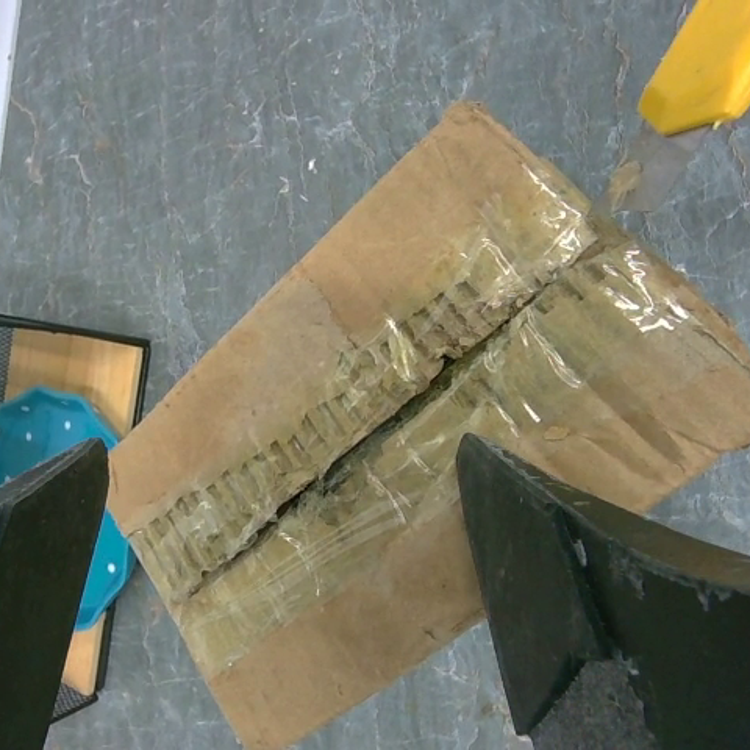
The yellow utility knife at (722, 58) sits 116 millimetres from the gripper's fingertips.
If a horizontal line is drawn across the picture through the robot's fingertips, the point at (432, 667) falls below it.
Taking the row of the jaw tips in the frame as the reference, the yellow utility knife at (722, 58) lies above it.
